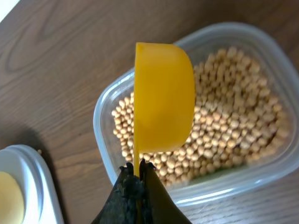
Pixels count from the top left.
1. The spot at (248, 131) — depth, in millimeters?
164
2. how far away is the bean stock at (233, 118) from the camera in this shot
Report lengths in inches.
6.7
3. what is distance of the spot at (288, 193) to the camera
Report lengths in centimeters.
19.4
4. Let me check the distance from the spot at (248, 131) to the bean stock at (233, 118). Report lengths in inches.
0.6
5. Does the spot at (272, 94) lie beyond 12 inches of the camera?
no
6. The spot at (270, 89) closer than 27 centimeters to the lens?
yes
